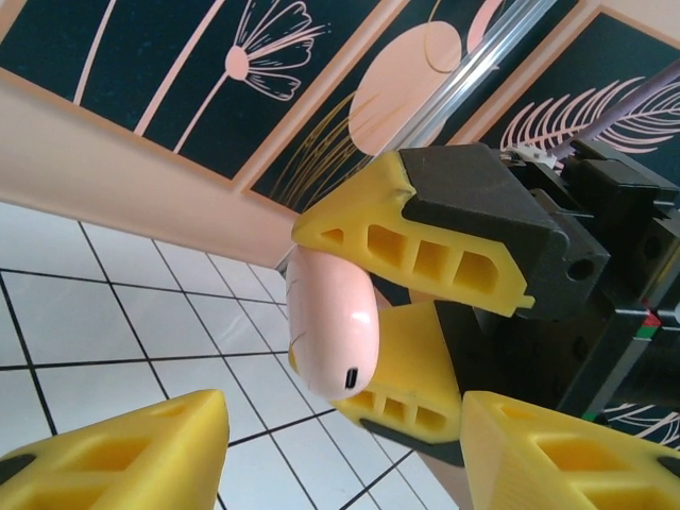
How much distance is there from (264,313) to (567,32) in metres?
0.703

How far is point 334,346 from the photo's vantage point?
0.109 meters

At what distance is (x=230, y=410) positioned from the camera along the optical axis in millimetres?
414

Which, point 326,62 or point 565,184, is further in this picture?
point 326,62

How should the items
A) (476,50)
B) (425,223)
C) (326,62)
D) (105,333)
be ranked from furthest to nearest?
(476,50), (326,62), (105,333), (425,223)

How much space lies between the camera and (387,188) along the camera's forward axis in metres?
0.104

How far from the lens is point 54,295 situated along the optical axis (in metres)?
0.362

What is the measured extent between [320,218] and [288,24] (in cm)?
47.4

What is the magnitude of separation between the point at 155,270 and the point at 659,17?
0.847 meters

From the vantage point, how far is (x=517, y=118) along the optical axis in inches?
29.02

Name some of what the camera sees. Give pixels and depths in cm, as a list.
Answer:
- pink charging case (332, 329): 10.8 cm

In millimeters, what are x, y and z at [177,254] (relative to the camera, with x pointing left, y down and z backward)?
(220, -4, -577)

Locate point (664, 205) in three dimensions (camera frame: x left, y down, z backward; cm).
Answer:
(-8.7, -1.4, -11.1)

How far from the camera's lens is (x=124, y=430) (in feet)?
0.235

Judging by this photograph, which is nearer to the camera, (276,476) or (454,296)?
(454,296)

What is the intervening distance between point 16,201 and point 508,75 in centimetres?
77.1

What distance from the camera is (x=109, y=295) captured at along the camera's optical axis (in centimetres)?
41.4

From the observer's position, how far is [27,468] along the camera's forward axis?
61 millimetres
